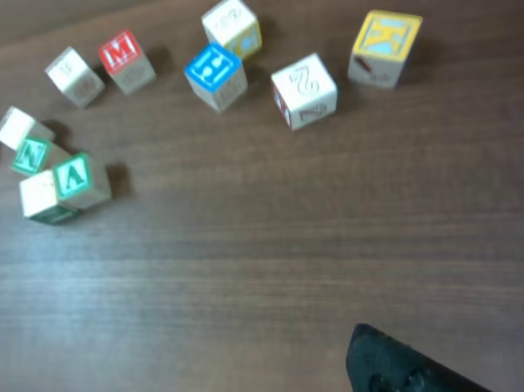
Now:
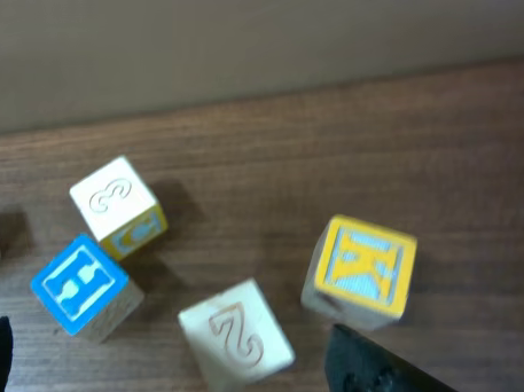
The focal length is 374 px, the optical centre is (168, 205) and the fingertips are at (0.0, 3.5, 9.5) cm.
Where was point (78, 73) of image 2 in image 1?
out of view
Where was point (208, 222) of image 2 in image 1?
[288, 39]
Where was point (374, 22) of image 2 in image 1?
out of view
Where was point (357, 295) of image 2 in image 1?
[378, 53]
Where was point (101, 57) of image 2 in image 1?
out of view
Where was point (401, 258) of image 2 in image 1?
[409, 31]
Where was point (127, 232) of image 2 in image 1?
[238, 42]
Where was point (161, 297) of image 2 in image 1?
[258, 85]
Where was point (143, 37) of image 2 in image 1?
out of view
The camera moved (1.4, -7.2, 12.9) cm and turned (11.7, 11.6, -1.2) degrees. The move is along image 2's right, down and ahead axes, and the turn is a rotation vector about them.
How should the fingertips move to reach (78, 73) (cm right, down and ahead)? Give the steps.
In image 1: out of view, so can't triangulate
Estimated depth ≈ 19.8 cm
Right of the camera = (x - centre x) · depth / focal length = (78 - 168) · 19.8 / 374 = -4.8 cm
Down from the camera = (y - centre y) · depth / focal length = (73 - 205) · 19.8 / 374 = -7.0 cm
From the fingertips = (right, down, depth) - fingertips = (-4.8, -7.0, 19.8) - (0.0, 3.5, 9.5) = (-4.8, -10.5, 10.3) cm
Between the fingers? no
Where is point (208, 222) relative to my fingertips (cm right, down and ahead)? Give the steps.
In image 1: (288, 39)
Lens distortion: small
Without the rotation = (288, 39) rotated by (-11.7, -11.6, 1.2) degrees = (206, 130)
Parallax in y = 130 - 222 = -92 px
Pixels from centre = 130 - 205 = -75 px
Depth = (focal length · move down - pixels from centre · move ahead) / parallax = (374 · (-7.2) - (-75) · 12.9) / (-92) = (-2692.8 - (-967.5)) / (-92) = -1725.3 / (-92) = 18.8 cm
Right of the camera = (x - centre x) · depth / focal length = (208 - 168) · 18.8 / 374 = 2.0 cm
Down from the camera = (y - centre y) · depth / focal length = (222 - 205) · 18.8 / 374 = 0.9 cm
From the fingertips = (right, down, depth) - fingertips = (2.0, 0.9, 18.8) - (0.0, 3.5, 9.5) = (2.0, -2.6, 9.3) cm
Between the fingers? no
